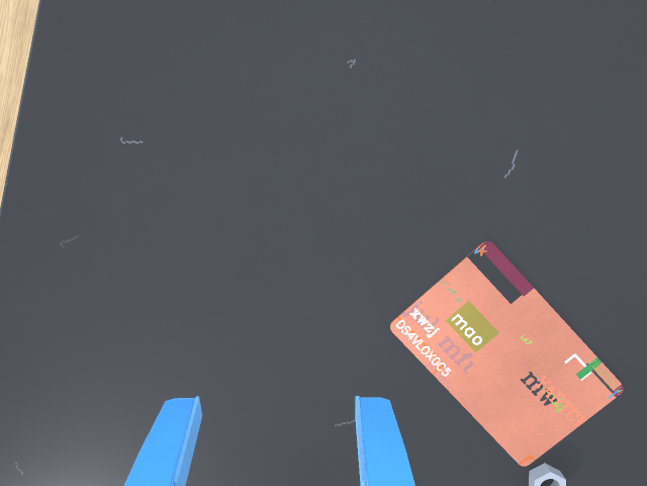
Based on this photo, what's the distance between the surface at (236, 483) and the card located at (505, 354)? 5.1 inches.
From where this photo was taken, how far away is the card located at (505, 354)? 8.8 inches.
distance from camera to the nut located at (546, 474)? 8.8 inches.
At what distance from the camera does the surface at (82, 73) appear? 8.2 inches.
